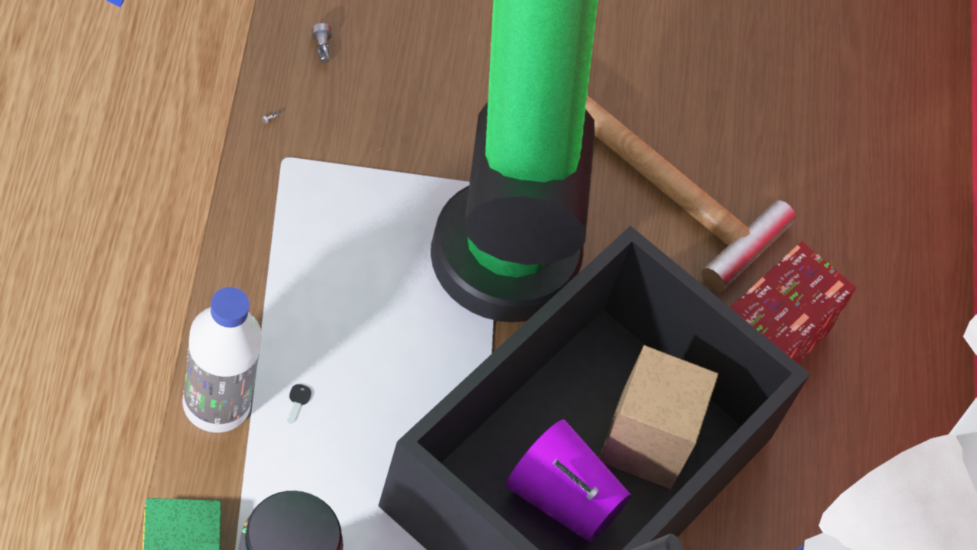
the bolt seen at <322, 39> z-depth: 2.1 m
est. distance the key seen at <298, 399> to the bolt seen at <322, 39>: 0.4 m
spatial distance the cup seen at <562, 490> to the box seen at <658, 417>: 0.1 m
range to the surface at <619, 141>: 2.1 m
depth of the surface at <404, 329>: 1.9 m
